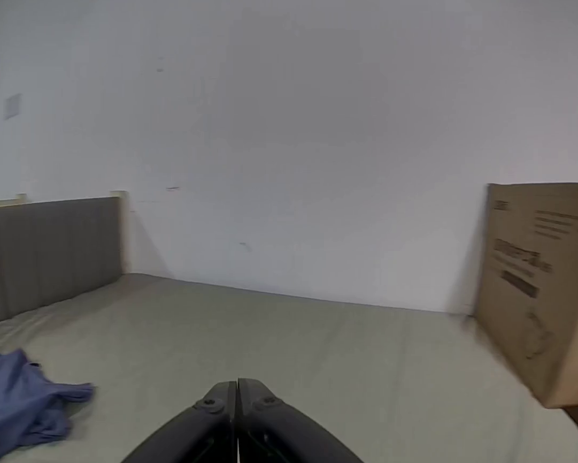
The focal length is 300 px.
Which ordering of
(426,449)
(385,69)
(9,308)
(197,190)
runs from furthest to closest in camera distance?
(197,190)
(385,69)
(9,308)
(426,449)

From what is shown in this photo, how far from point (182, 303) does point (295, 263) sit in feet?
1.481

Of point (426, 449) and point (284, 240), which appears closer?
point (426, 449)

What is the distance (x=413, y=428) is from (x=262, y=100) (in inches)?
44.42

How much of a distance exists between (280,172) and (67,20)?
1683 mm

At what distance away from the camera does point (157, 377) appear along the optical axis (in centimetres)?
54.9

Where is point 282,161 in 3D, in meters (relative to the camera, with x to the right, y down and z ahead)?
(-0.020, -0.261, 1.129)

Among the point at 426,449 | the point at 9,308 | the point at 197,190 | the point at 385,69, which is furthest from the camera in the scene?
the point at 197,190

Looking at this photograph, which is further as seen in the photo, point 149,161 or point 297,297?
point 149,161

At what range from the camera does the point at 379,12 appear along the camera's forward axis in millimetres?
972

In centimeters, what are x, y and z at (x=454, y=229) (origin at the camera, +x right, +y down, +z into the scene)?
(61.8, -1.4, 104.1)

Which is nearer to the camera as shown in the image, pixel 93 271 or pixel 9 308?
pixel 9 308

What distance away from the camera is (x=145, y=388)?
50.2 cm

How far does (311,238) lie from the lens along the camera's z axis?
114.3 cm

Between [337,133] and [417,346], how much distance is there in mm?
760

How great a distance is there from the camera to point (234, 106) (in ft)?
3.711

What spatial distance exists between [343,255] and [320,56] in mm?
757

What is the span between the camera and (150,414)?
0.435 meters

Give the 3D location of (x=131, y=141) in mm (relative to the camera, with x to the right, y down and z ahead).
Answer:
(-707, -427, 1233)

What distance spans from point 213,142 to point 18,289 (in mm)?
909

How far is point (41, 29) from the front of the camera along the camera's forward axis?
49.84 inches

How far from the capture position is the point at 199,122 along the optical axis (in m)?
1.167

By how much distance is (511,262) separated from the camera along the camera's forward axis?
2.622ft
